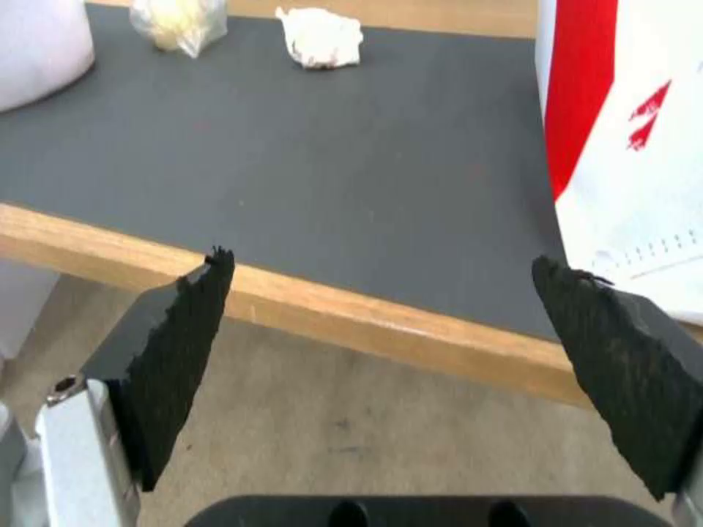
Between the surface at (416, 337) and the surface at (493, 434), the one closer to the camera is the surface at (416, 337).
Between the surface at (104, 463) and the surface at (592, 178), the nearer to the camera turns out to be the surface at (104, 463).
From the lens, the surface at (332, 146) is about 12.6 inches away.
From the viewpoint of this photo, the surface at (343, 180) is 11.4 inches away.
